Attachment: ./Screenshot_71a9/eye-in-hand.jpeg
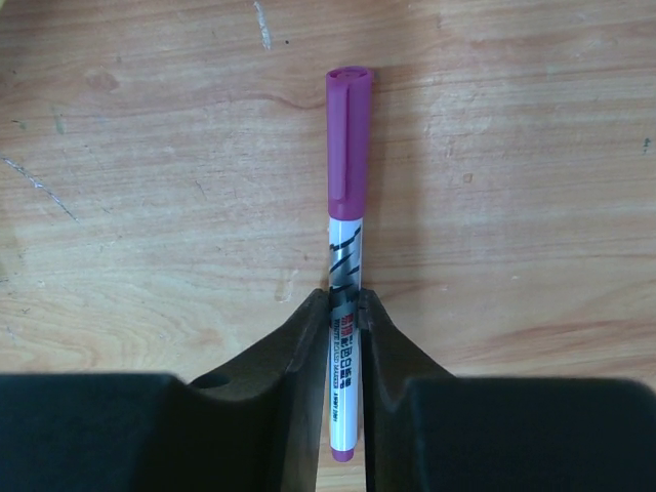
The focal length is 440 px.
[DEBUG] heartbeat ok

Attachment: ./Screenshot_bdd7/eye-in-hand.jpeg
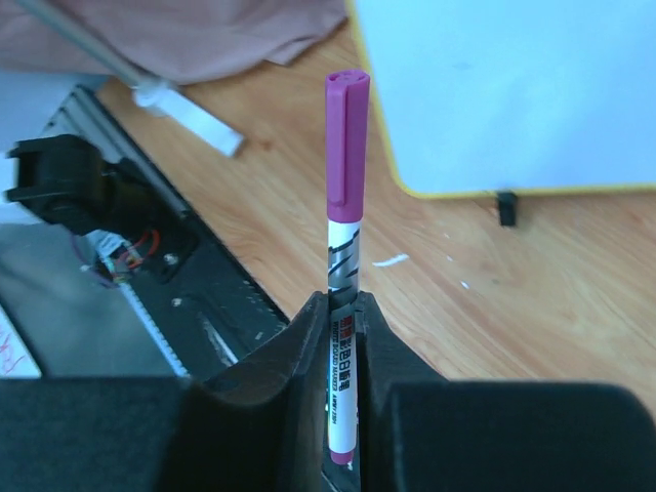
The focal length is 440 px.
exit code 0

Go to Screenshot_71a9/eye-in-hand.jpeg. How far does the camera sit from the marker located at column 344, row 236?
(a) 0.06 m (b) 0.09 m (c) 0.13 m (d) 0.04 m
(c) 0.13 m
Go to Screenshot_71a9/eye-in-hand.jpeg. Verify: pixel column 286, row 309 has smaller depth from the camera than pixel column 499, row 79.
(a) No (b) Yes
(a) No
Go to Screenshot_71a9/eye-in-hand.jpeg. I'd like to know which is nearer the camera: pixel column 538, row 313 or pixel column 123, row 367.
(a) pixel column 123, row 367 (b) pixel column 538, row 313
(b) pixel column 538, row 313
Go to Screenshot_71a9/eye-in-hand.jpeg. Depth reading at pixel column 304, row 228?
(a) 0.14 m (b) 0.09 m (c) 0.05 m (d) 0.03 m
(a) 0.14 m
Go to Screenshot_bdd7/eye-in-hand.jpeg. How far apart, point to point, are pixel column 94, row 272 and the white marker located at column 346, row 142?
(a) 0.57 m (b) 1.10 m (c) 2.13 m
(a) 0.57 m
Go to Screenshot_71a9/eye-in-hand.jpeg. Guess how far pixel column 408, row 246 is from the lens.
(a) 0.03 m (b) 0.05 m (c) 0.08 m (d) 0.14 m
(d) 0.14 m
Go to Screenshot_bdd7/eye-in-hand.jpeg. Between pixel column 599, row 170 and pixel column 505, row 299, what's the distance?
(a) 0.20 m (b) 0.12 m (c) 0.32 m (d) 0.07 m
(b) 0.12 m
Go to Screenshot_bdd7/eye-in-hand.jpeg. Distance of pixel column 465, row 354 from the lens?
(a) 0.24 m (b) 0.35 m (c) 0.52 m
(b) 0.35 m
